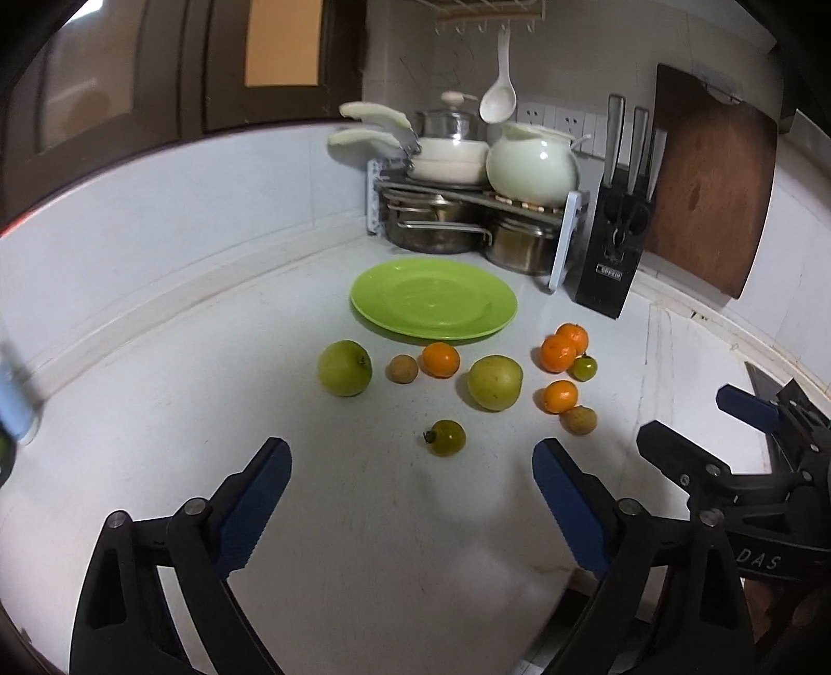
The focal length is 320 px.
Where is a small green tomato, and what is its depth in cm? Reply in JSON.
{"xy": [446, 436], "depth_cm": 23.4}
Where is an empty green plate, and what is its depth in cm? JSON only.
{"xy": [432, 300], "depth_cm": 43.2}
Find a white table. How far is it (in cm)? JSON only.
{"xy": [155, 416], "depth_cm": 24.5}
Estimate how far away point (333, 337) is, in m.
0.364
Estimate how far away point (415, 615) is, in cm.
14.5
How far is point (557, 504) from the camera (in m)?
0.085
